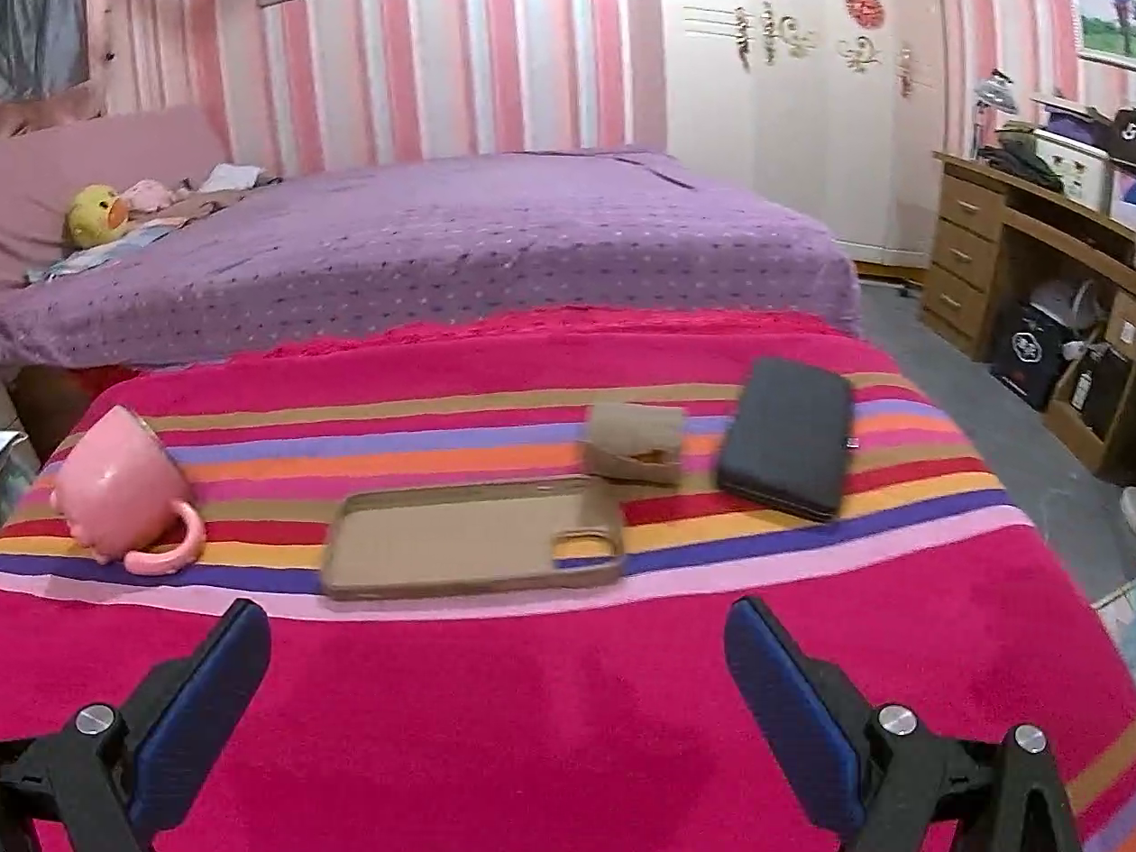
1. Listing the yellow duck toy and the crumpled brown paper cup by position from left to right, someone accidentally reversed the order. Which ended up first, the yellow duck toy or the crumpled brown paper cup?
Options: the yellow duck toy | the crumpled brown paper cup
the crumpled brown paper cup
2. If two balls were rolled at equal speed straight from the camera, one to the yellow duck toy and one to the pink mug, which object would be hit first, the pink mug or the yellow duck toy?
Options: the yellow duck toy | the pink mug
the pink mug
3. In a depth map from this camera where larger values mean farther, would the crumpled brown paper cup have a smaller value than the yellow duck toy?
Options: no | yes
yes
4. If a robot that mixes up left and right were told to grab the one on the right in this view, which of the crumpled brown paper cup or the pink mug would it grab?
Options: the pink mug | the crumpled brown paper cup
the pink mug
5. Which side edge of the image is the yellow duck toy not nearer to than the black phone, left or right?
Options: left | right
right
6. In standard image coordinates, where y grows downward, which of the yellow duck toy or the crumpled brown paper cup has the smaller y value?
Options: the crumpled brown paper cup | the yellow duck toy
the yellow duck toy
